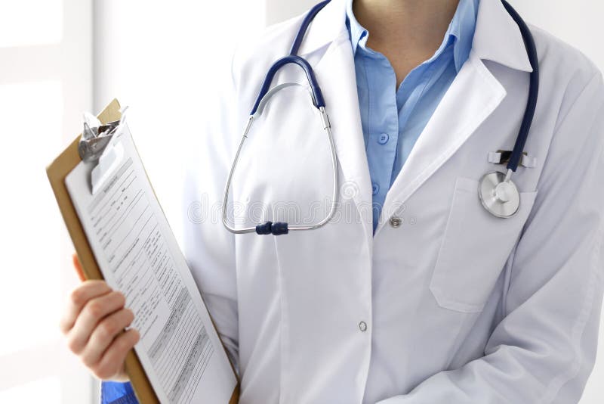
I need the width of the stethoscope chest piece at pixel (499,194). Measure in centimetres.
Answer: Approximately 5.0 centimeters
I'd like the distance from the camera to the stethoscope chest piece at pixel (499,194). Measure in centimetres.
Answer: Approximately 98.2 centimeters
the depth at the lab coat lapel at pixel (347,125) (centimetres)?
Answer: Approximately 101.2 centimeters
